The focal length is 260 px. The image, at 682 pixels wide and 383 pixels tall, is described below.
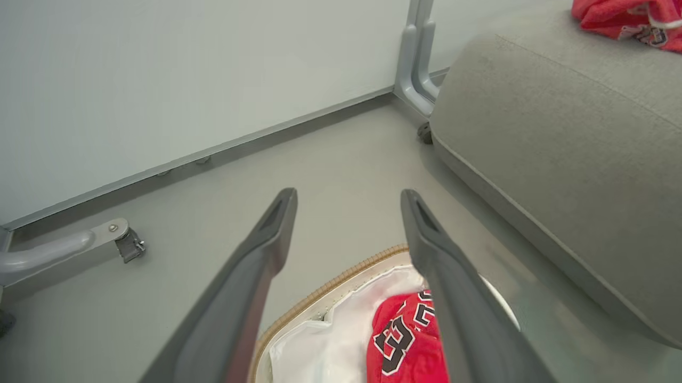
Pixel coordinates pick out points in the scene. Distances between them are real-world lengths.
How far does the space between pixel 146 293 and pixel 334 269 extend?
1.137 ft

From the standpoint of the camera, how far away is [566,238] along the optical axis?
0.387m

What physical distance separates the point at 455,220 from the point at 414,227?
1.713ft

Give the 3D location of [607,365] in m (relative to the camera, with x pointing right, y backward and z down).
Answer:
(0.434, -0.388, 0.301)

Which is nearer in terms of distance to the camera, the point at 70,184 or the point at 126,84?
the point at 126,84

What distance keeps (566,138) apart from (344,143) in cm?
47.0

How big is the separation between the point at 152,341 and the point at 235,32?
0.545 metres

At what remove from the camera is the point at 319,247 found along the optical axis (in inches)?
20.47

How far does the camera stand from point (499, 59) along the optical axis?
15.53 inches

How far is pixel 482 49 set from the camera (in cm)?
41.9

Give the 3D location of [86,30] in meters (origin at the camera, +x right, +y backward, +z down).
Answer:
(-0.361, -0.346, -0.216)

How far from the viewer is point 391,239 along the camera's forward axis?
1.741 feet

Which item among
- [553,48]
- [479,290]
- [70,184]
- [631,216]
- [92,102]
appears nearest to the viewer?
[479,290]

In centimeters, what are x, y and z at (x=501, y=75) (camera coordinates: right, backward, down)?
(24.7, -39.3, -16.4)

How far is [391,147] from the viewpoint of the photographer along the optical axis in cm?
69.4

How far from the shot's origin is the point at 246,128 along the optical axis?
0.594 m

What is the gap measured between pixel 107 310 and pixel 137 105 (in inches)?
14.54

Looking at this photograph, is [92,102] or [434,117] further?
[434,117]

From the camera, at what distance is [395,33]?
0.627 meters

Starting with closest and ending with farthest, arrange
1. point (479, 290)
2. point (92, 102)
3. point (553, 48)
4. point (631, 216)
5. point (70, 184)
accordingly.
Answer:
point (479, 290) < point (631, 216) < point (553, 48) < point (92, 102) < point (70, 184)

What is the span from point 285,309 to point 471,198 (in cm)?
45.9

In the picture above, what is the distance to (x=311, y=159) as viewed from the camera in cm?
66.5

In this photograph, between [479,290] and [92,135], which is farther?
[92,135]
